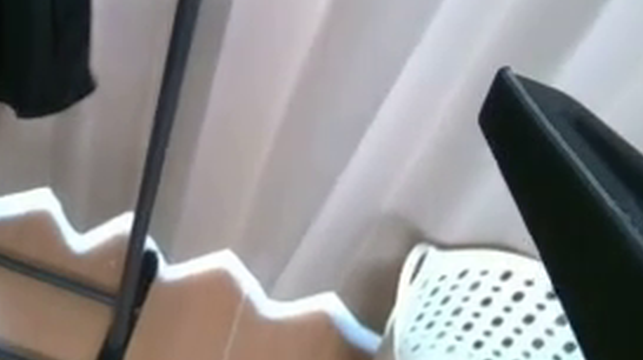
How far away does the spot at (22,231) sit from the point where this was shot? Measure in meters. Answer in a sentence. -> The depth of the spot at (22,231) is 1.243m.
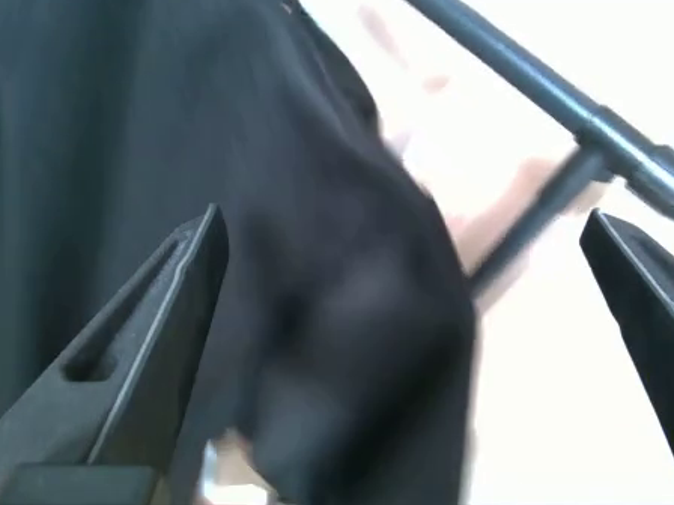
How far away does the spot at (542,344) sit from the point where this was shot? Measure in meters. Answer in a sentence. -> The depth of the spot at (542,344) is 0.541m.
